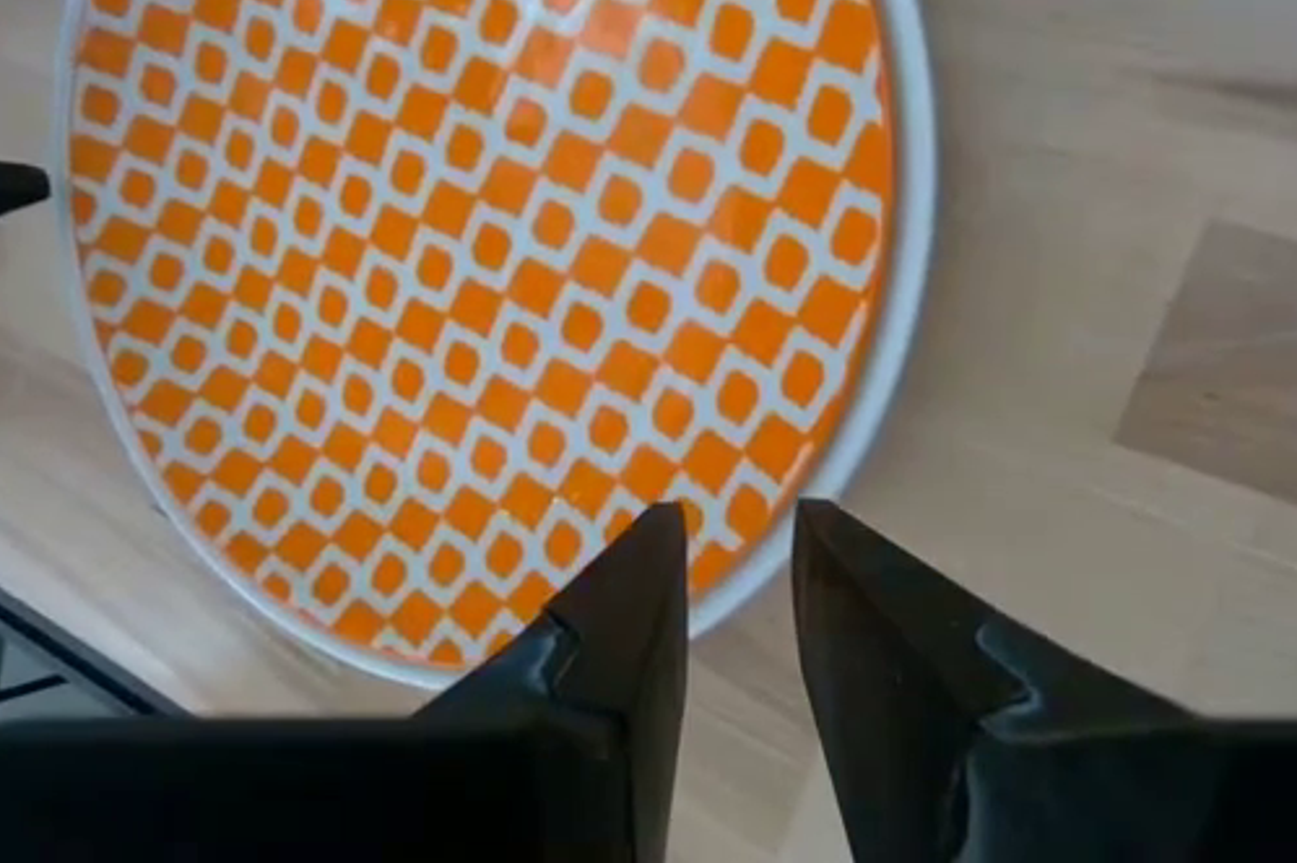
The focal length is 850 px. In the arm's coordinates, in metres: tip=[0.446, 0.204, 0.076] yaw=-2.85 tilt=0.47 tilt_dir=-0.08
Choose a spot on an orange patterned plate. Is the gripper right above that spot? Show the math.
Orange patterned plate: at (497, 188)
Going straight down, the gripper lands at: (866, 438)
Offset right in the image ~ -0.082 m
Offset up in the image ~ 0.048 m
Image right, in the arm's axes = (cos(yaw), sin(yaw)) = (cos(-2.85), sin(-2.85)) = (-0.958, -0.287)
Image up, in the arm's axes = (-sin(yaw), cos(yaw)) = (0.287, -0.958)
Move = offset right * image right + offset up * image up = -0.082 * (-0.958, -0.287) + 0.048 * (0.287, -0.958) = (0.092, -0.022) m
Goal = tip + move = (0.446, 0.204) + (0.092, -0.022) = (0.538, 0.182) m
Length of the move = sqrt(0.092**2 + (-0.022)**2) = 0.095 m
Lined up (within 0.02 m)? 0.095 >= 0.02, so no
